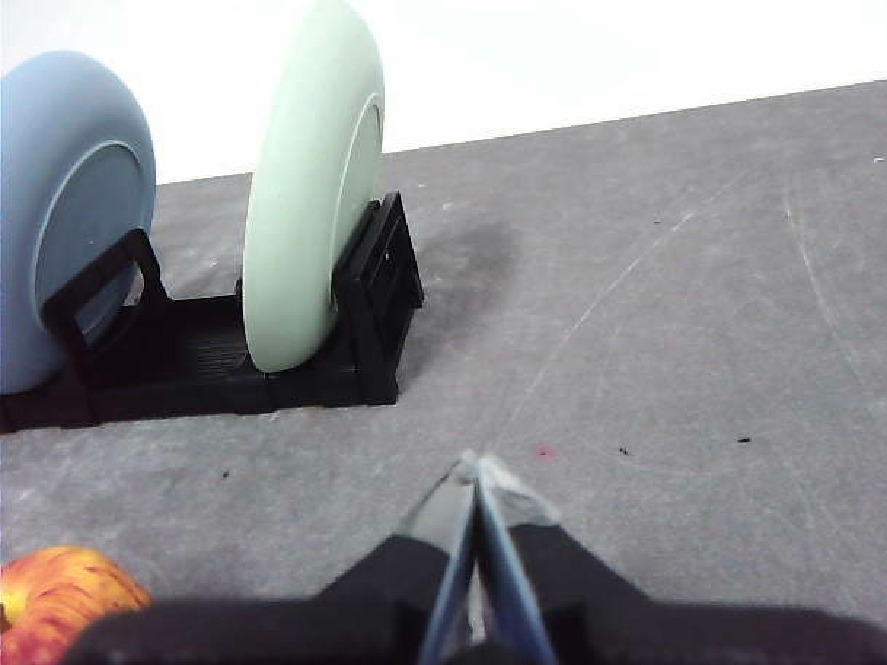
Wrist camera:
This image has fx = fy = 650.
> In the direction the gripper is pointing, how far off is the apple near (57, 613), in m? Roughly is fine. Digits only.
0.04
> Lateral shift needed to align the end effector with the green plate near (312, 190), in m? Roughly is fine. Digits only. Count left as positive.
0.07
> How far are you from the rack near (217, 358)? Measure from the fingertips. Give it in m. Roughly is fine. Digits only.
0.34
> What's the distance from my viewpoint to the green plate near (312, 190), in m? Roughly is fine. Digits only.
0.28
> Gripper needs to face the apple near (57, 613). What's the shift across and up/down, in m? Roughly is fine. Digits only. Count left and down as positive.
[0.12, 0.07]
